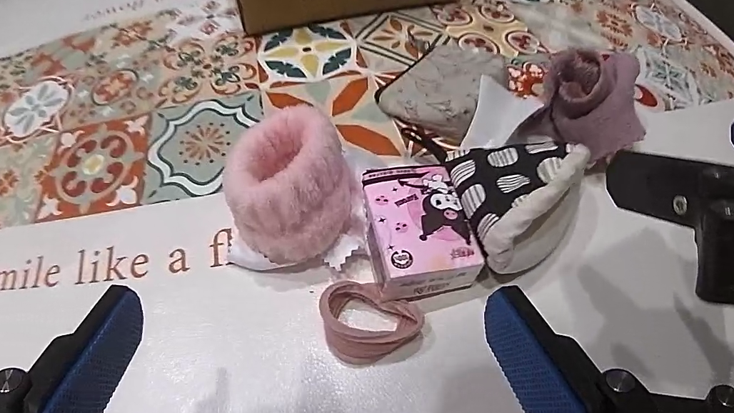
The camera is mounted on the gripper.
* **estimated width of the fluffy pink cuff @ (288, 186):** 7 centimetres
* **the pink Kuromi tissue pack est. width:** 5 centimetres
* **camera depth of the pink Kuromi tissue pack:** 21 centimetres
* **viewer distance to the fluffy pink cuff @ (288, 186):** 20 centimetres
